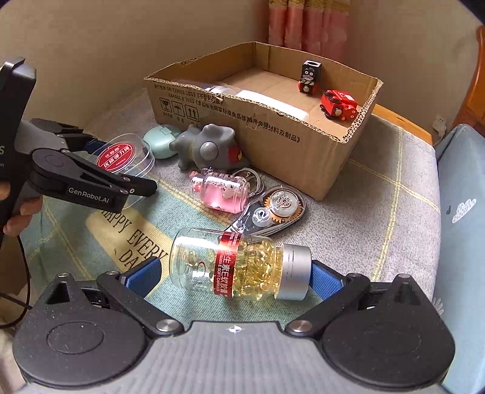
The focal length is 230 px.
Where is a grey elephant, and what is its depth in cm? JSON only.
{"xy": [212, 147], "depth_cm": 19.9}
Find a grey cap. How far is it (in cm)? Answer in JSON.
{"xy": [297, 257], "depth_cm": 12.3}
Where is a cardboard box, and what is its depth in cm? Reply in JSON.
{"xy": [307, 153], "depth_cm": 17.8}
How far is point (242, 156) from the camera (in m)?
0.226
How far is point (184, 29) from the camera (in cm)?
39.4
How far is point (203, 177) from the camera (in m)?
0.204
